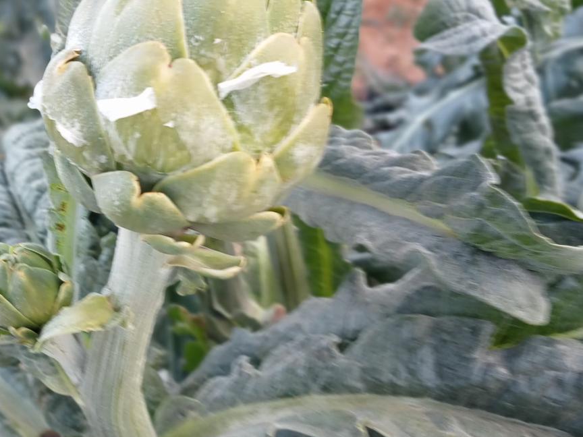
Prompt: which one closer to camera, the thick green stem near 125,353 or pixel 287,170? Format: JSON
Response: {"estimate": "pixel 287,170"}

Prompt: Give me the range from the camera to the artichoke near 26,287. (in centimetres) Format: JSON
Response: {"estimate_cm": 35.9}

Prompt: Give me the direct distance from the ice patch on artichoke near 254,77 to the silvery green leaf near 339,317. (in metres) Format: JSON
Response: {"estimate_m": 0.163}

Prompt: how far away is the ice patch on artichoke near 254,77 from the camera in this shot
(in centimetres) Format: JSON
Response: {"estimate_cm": 31.1}

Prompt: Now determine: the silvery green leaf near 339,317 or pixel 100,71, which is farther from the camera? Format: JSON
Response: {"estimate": "silvery green leaf near 339,317"}

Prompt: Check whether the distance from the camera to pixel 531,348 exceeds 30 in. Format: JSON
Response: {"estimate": false}

